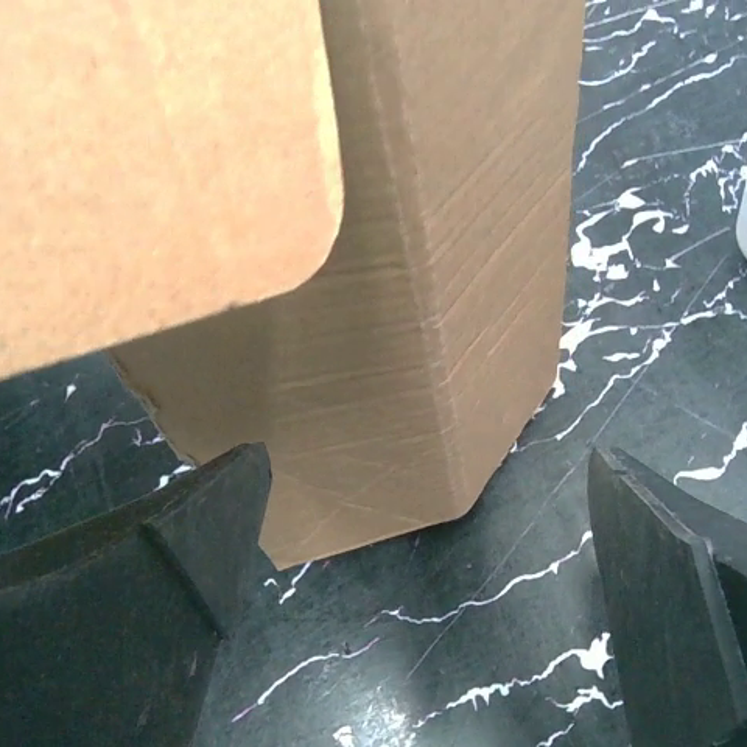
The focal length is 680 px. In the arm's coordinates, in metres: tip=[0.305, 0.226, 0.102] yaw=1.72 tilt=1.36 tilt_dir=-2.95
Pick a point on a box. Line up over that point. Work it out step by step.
Box: pixel (382, 372)
Spot straight below the gripper: (484, 550)
Error right in the image ≈ -0.007 m
Error up in the image ≈ 0.016 m
Image right, in the arm's axes = (cos(yaw), sin(yaw)) = (cos(1.72), sin(1.72)) = (-0.149, 0.989)
Image up, in the arm's axes = (-sin(yaw), cos(yaw)) = (-0.989, -0.149)
Move = error right × image right + error up × image up = -0.007 × (-0.149, 0.989) + 0.016 × (-0.989, -0.149) = (-0.015, -0.009) m
Target = tip + move = (0.305, 0.226) + (-0.015, -0.009) = (0.290, 0.217) m
Distance to move = √((-0.015)² + (-0.009)²) = 0.017 m
Already lined up (within 0.02 m)? 0.017 < 0.02, so yes
